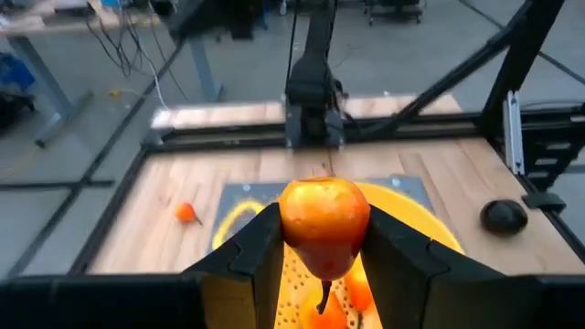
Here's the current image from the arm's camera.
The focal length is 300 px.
Determine whether the surface at x=315, y=265 is located at a distance greater than 0.14 feet from the camera. Answer in JSON.

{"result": true}

Is the separation between the surface at x=350, y=240 and the camera under 0.1 feet? Answer in JSON.

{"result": false}

Depth reading at the surface at x=88, y=192? Give it in feet. Answer in JSON.

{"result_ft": 5.8}

Need to know the nearer one: the surface at x=243, y=232 or the surface at x=235, y=94. Answer in JSON.

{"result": "surface at x=243, y=232"}

In this picture, how far from the camera is the surface at x=32, y=17? Give it in feet. Answer in JSON.

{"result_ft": 5.6}

What depth would a depth sensor at the camera report for the surface at x=26, y=151? Give it in feet. Answer in JSON.

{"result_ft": 6.9}

